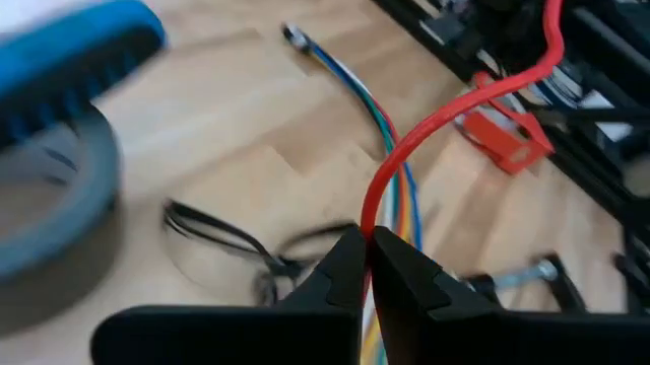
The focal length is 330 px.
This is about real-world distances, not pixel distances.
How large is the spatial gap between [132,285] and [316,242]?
125 millimetres

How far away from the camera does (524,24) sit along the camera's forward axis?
1.498 feet

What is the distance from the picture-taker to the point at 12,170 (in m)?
0.19

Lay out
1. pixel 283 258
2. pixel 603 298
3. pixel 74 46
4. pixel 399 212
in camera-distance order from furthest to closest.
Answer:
pixel 603 298 → pixel 399 212 → pixel 283 258 → pixel 74 46

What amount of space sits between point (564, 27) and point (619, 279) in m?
0.60

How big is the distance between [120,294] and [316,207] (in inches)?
5.81

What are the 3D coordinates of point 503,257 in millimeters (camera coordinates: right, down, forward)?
(184, 75, 344)

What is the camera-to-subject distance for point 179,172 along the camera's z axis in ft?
0.79

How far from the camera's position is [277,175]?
27.6 centimetres

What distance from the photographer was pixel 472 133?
1.398 feet

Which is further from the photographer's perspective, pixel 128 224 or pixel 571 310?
pixel 571 310

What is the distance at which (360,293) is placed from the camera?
65 mm

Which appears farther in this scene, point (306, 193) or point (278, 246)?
point (306, 193)

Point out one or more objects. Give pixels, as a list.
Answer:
- red cord [446,116]

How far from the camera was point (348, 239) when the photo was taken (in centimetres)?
9.3

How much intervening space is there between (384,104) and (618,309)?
1.194 feet

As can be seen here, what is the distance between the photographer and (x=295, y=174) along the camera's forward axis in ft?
0.93

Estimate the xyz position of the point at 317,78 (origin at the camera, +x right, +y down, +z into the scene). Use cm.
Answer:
(-1.2, -12.2, 37.3)
